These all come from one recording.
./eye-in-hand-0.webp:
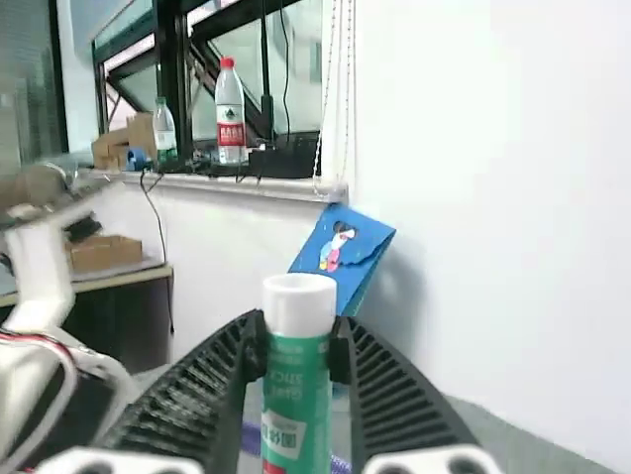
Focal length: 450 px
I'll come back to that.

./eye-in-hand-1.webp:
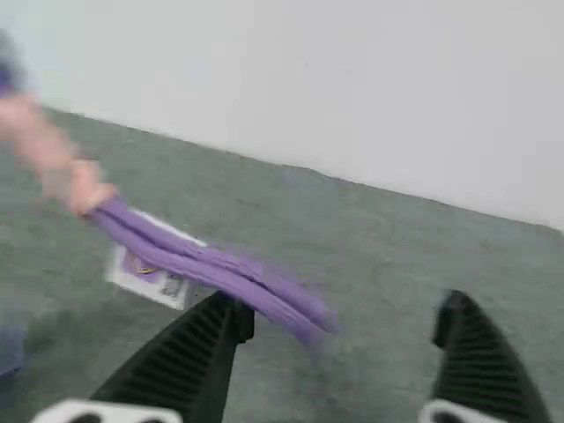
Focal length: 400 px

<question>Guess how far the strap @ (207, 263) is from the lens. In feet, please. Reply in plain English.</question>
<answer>0.4 ft, roughly.</answer>
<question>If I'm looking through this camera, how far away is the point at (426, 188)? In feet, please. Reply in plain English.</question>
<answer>Somewhere near 1.9 ft.</answer>
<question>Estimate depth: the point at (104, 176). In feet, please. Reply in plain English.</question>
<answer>About 1.3 ft.</answer>
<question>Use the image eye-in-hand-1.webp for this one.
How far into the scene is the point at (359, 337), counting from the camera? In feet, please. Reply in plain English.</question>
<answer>I'd estimate 1.1 ft.</answer>
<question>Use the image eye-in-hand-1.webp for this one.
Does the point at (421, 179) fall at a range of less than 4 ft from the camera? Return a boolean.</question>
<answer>true</answer>
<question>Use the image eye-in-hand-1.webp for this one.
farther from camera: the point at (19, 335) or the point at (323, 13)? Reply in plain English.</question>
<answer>I'd go with the point at (323, 13).</answer>
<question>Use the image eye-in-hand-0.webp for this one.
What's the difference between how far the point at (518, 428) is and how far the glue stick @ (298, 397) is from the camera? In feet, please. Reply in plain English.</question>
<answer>By about 1.3 ft.</answer>
